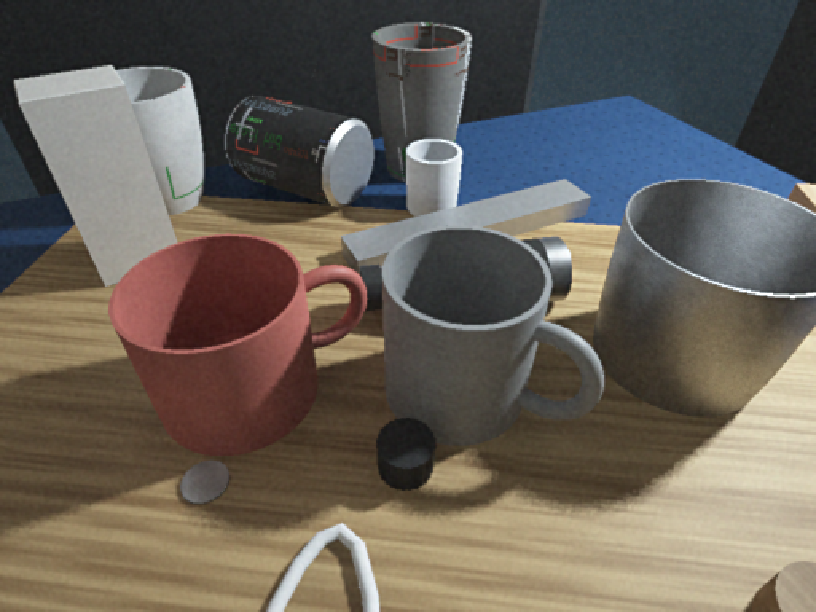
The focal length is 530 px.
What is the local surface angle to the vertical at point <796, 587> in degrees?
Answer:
90
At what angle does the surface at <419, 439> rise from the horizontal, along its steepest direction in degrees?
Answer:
0
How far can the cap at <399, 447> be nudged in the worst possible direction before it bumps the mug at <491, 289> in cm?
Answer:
0.4
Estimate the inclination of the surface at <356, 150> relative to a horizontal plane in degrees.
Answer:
90
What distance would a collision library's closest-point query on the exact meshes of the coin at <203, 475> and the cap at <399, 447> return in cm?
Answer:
7.5
